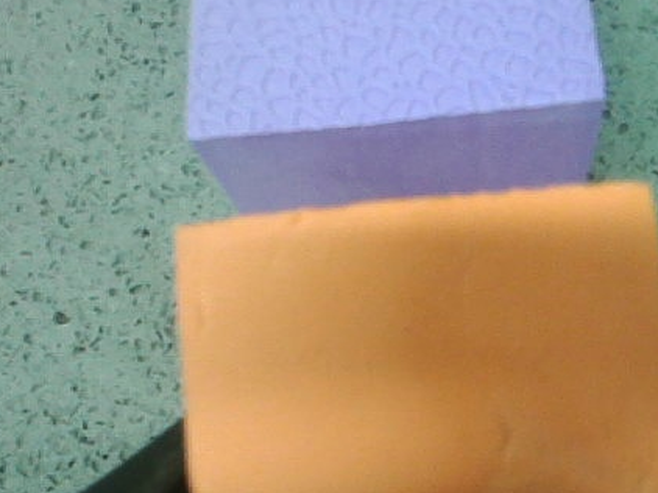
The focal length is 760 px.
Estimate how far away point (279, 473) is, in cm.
8.1
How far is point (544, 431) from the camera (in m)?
0.081
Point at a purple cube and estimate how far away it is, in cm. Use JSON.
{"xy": [373, 61], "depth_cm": 11.2}
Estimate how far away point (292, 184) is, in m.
0.124
